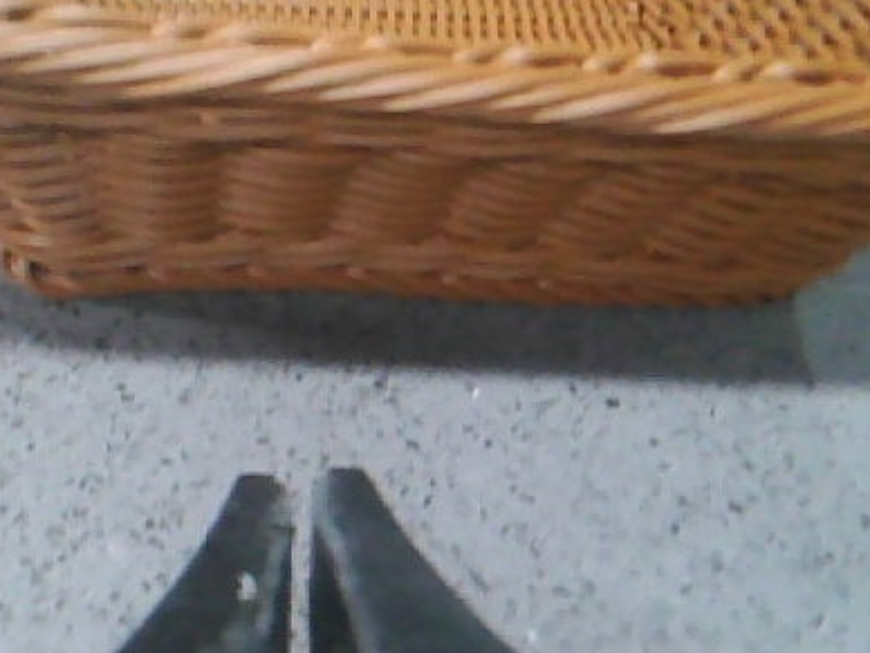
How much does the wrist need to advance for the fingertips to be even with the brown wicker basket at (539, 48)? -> 3.5in
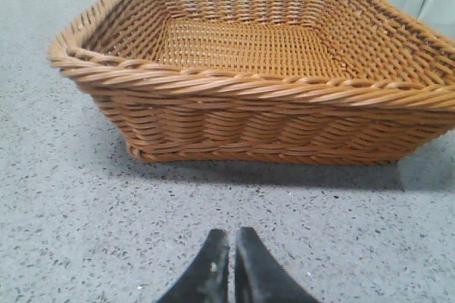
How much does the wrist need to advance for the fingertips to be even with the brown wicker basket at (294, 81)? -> 3.3in
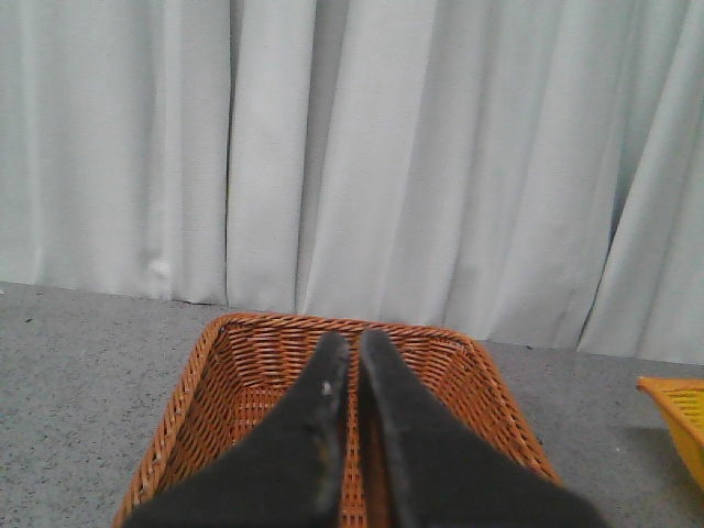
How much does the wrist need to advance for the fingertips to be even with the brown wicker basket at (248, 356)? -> 12.5in
